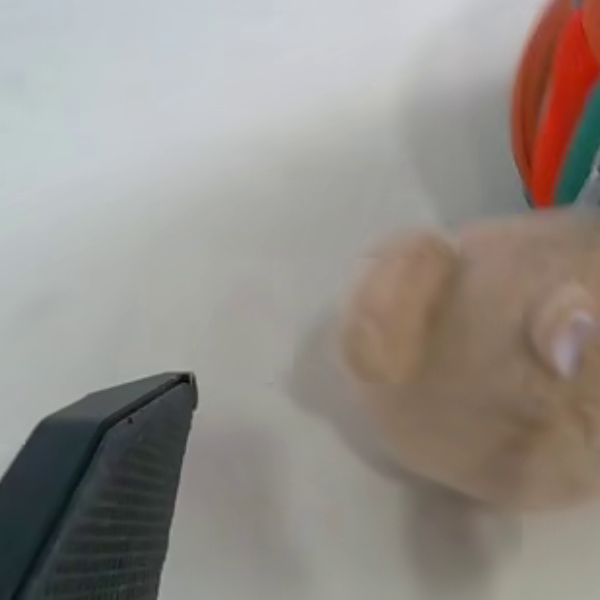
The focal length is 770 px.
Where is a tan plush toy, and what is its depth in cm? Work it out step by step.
Pixel: (500, 342)
Edge pixels: (500, 220), (512, 503)
Size in pixels = √((512 − 500)² + (503 − 220)²) = 283 px
Real size ≈ 5.6 cm
Depth = focal length × real size ÷ size in pixels = 770 × 5.6 ÷ 283 = 15.2 cm
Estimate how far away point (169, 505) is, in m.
0.095
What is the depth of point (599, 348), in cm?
13.7
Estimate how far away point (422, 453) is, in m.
0.150
